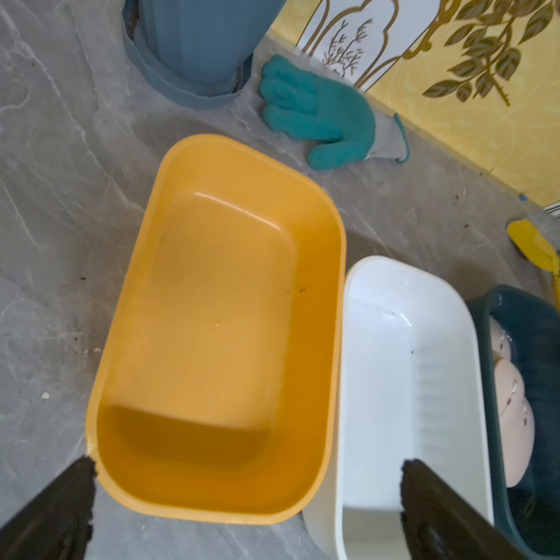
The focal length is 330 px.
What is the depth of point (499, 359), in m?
0.369
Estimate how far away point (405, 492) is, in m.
0.089
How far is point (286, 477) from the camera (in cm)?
24.0
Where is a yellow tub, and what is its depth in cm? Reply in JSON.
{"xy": [212, 405], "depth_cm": 27.0}
